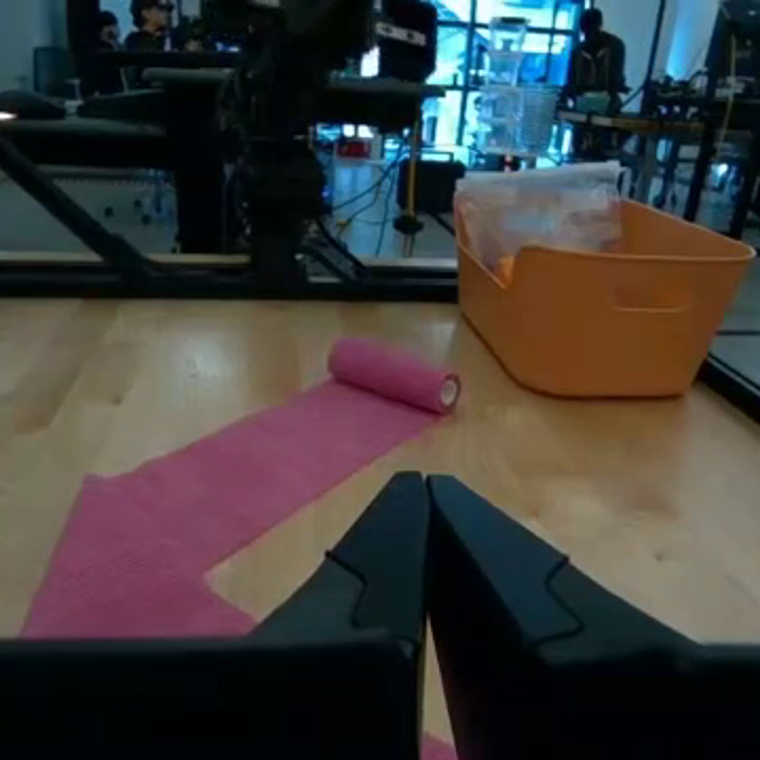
- the small roll from gripper fingertips (centimetres): 40.4
- the bin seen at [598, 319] horizontal side vs hand: right
- gripper advance to level with the bin (centimetres): 38.9
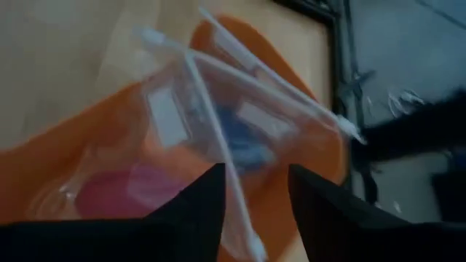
- the orange bin seen at [41, 161] from gripper fingertips (centimetres): 19.1
